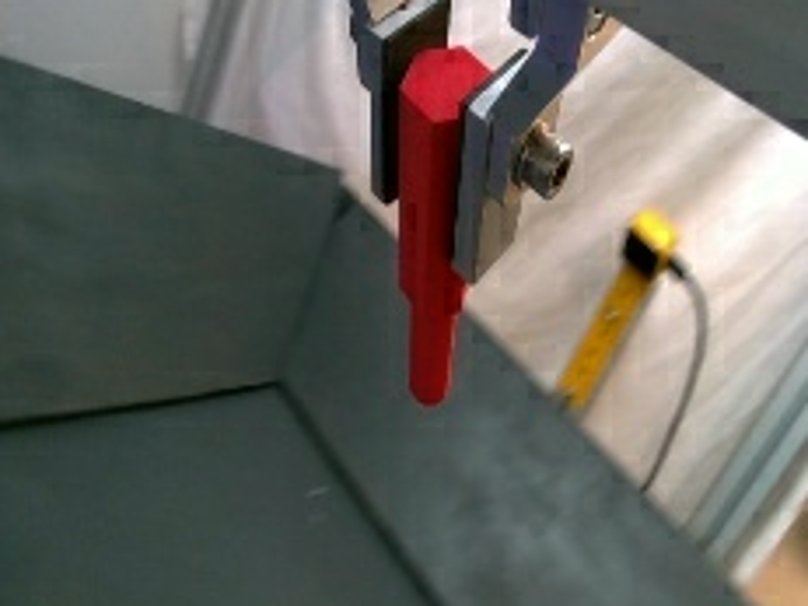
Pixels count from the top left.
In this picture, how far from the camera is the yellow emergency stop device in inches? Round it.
21

